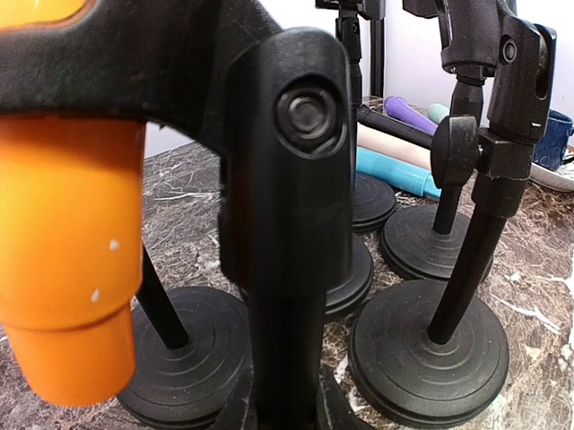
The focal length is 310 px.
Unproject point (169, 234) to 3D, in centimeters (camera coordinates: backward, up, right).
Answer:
(-31.0, -1.9, -11.5)

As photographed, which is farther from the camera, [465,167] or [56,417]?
[56,417]

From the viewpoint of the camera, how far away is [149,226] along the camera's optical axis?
1.072 feet

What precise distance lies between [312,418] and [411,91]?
87.4cm

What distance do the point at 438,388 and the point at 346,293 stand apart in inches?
3.65

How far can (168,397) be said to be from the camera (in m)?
0.148

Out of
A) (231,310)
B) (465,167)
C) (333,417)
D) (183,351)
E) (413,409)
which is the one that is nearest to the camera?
(333,417)

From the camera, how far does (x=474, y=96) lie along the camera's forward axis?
167 mm

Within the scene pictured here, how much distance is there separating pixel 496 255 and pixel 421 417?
0.600ft

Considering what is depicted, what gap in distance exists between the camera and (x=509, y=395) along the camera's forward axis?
0.436ft

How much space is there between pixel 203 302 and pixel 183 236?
114mm

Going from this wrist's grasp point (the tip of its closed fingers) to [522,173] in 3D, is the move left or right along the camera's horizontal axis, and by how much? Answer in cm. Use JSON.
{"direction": "right", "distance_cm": 8.8}

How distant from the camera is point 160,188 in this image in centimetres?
40.1

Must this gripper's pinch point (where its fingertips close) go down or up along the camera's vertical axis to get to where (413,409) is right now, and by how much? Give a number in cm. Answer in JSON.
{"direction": "down", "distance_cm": 4.9}

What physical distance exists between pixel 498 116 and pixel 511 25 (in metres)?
0.034

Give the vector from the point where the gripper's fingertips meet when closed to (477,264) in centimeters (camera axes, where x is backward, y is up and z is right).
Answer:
(-2.7, 3.2, 8.8)

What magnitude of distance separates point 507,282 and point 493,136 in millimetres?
191

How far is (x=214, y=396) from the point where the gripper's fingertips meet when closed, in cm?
8.3

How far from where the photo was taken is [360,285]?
21.4 cm

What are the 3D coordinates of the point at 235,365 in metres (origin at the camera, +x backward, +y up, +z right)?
(-0.168, -0.088, -0.026)

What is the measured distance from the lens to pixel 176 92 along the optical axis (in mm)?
42

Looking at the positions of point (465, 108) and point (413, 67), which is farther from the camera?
point (413, 67)

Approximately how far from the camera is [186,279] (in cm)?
25.3

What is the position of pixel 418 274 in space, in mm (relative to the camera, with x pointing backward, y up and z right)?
(-220, -45, 108)

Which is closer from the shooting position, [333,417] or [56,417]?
[333,417]

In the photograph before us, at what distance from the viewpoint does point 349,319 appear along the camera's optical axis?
20.6 cm

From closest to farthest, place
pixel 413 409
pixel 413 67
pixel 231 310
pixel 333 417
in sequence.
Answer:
pixel 333 417 < pixel 413 409 < pixel 231 310 < pixel 413 67
